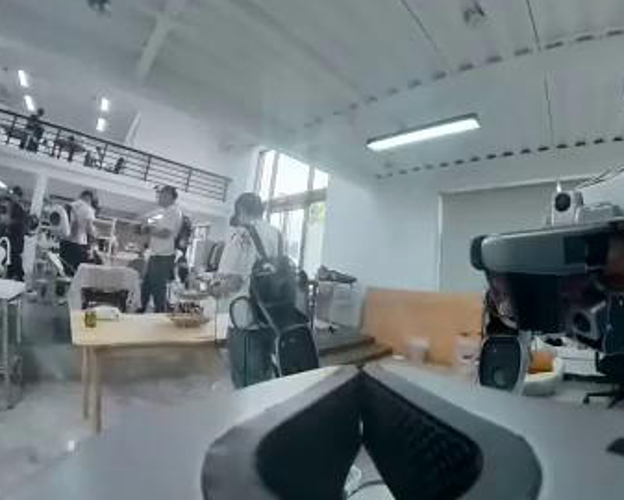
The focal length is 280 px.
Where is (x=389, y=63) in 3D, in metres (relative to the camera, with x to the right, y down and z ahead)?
(0.602, -1.517, 1.924)

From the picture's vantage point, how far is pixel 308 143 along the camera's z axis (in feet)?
10.946

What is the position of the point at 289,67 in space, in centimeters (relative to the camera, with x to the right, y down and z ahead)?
(-23.1, -158.1, 215.6)

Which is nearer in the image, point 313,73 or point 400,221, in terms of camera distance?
point 313,73

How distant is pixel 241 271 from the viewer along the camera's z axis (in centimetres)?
151.6

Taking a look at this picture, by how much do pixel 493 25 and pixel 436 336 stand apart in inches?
139.28

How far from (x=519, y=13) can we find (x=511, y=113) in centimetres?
128.3

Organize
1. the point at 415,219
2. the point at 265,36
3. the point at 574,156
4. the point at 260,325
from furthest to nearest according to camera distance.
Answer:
the point at 415,219, the point at 574,156, the point at 265,36, the point at 260,325

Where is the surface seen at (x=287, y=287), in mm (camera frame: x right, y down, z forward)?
(-130, 205, 1509)

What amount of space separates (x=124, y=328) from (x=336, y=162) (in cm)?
332.6

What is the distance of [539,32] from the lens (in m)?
1.191

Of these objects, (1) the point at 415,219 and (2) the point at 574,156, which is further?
(1) the point at 415,219

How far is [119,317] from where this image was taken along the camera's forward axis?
1.664 metres

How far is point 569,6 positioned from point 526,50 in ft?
1.605

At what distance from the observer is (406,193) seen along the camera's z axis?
427.3 cm

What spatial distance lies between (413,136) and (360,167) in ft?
6.355

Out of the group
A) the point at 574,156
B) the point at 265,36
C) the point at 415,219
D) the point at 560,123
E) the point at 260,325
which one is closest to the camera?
the point at 260,325

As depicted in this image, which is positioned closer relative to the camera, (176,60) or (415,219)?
(176,60)

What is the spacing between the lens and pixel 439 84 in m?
2.012

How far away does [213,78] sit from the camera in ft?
7.838

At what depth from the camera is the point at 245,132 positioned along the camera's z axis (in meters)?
2.968

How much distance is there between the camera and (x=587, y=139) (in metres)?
2.205

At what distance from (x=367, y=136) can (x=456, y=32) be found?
1799 mm
